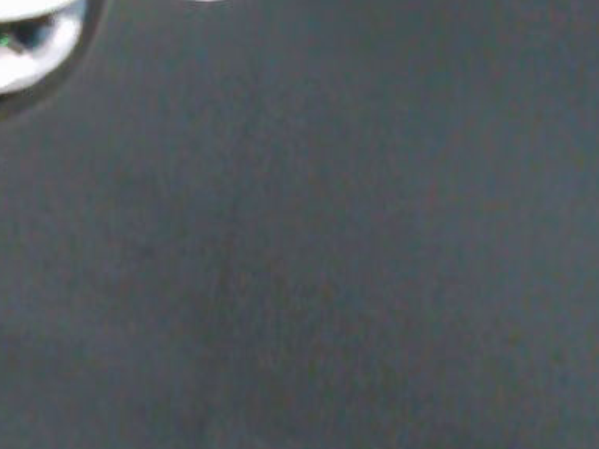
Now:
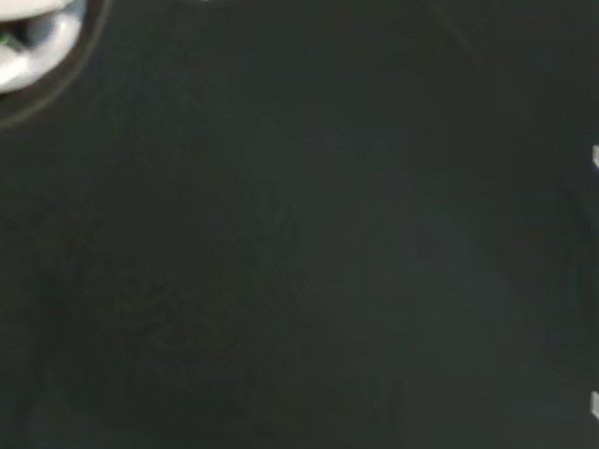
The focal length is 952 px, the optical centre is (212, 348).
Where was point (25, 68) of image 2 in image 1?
moved
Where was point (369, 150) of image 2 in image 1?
[517, 93]
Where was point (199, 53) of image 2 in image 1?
[305, 39]
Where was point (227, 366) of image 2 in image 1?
[408, 350]
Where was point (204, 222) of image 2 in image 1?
[348, 207]
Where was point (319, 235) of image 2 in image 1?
[481, 192]
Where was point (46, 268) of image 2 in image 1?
[189, 287]
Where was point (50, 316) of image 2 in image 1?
[205, 335]
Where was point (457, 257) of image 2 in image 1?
out of view
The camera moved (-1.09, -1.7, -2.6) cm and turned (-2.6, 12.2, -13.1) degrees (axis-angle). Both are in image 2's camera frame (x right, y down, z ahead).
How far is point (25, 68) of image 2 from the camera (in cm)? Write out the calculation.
In image 1: it moved, so can't triangulate
Depth by eye ≈ 37.3 cm
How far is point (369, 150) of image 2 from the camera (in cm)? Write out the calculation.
In image 1: (517, 93)
Lens distortion: small
With the camera's turn undone = (517, 93) rotated by (2.6, -12.2, 13.1) degrees = (360, 111)
Disparity in y = 111 − 150 = -39 px
Pixels from centre = 111 − 348 = -237 px
Depth = (focal length × move down − pixels from centre × move ahead) / disparity = (952 × (-1.7) − (-237) × (-2.6)) / (-39) = (-1618.4 − 616.2) / (-39) = -2234.6 / (-39) = 57.3 cm
